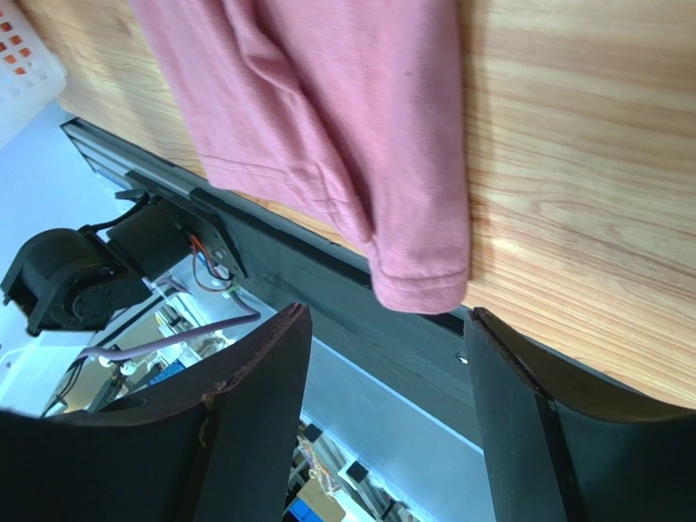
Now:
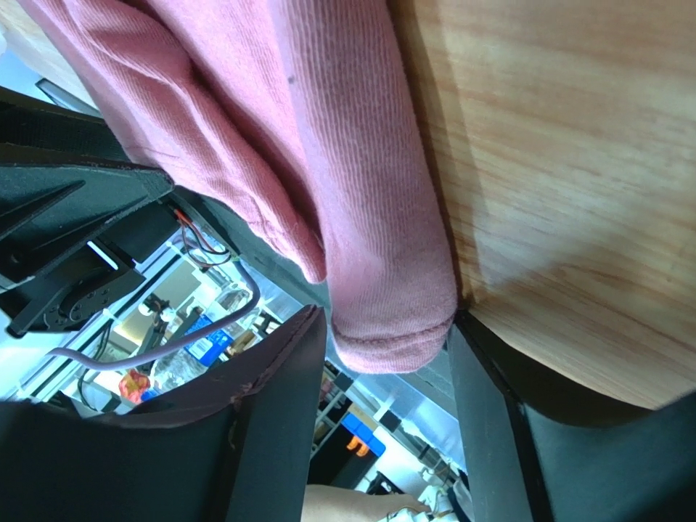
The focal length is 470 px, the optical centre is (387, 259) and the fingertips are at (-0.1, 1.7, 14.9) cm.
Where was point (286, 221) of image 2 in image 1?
[350, 195]
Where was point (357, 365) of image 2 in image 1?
[394, 304]
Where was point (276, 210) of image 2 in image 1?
[344, 186]
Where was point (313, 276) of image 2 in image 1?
[361, 238]
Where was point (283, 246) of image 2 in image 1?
[343, 214]
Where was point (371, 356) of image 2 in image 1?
[406, 293]
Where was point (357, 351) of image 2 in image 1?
[396, 288]
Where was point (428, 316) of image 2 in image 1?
[450, 260]
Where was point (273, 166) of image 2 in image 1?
[343, 158]
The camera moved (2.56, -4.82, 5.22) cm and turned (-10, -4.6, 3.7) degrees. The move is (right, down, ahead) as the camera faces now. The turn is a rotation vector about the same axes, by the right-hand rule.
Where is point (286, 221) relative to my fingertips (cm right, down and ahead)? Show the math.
In image 1: (350, 195)
Lens distortion: small
Without the rotation = (350, 195) rotated by (10, 4.6, -3.7) degrees = (380, 110)
Parallax in y = 110 − 221 = -111 px
Pixels from centre = 110 − 259 = -149 px
Depth = (focal length × move down − pixels from centre × move ahead) ÷ parallax = (470 × (-4.82) − (-149) × 5.22) ÷ (-111) = (-2265.4 − (-777.78)) ÷ (-111) = -1487.62 ÷ (-111) = 13.4 cm
Right of the camera = (x − centre x) × depth ÷ focal length = (286 − 387) × 13.4 ÷ 470 = -2.9 cm
Down from the camera = (y − centre y) × depth ÷ focal length = (221 − 259) × 13.4 ÷ 470 = -1.1 cm
From the fingertips = (right, down, depth) − fingertips = (-2.9, -1.1, 13.4) − (-0.1, 1.7, 14.9) = (-2.8, -2.8, -1.5) cm
Would the fingertips close on that exact spot? no
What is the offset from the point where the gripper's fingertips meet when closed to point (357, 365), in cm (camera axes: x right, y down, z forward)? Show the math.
In image 1: (394, 304)
Lens distortion: small
Without the rotation = (394, 304) rotated by (10, 4.6, -3.7) degrees = (432, 220)
Parallax in y = 220 − 365 = -145 px
Pixels from centre = 220 − 259 = -39 px
Depth = (focal length × move down − pixels from centre × move ahead) ÷ parallax = (470 × (-4.82) − (-39) × 5.22) ÷ (-145) = (-2265.4 − (-203.58)) ÷ (-145) = -2061.82 ÷ (-145) = 14.2 cm
Right of the camera = (x − centre x) × depth ÷ focal length = (357 − 387) × 14.2 ÷ 470 = -0.9 cm
Down from the camera = (y − centre y) × depth ÷ focal length = (365 − 259) × 14.2 ÷ 470 = 3.2 cm
From the fingertips = (right, down, depth) − fingertips = (-0.9, 3.2, 14.2) − (-0.1, 1.7, 14.9) = (-0.8, 1.5, -0.7) cm
Would the fingertips close on that exact spot? yes
